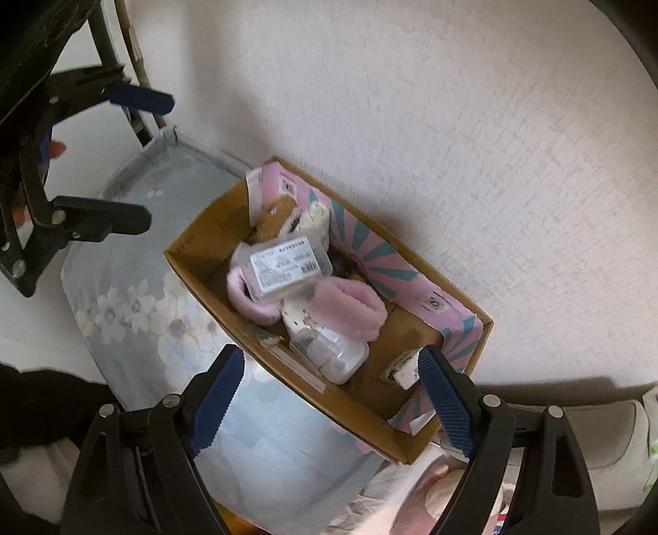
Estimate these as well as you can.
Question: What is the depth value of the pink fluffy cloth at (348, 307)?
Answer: approx. 0.214 meters

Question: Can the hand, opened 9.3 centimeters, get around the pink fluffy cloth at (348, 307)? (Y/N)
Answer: Y

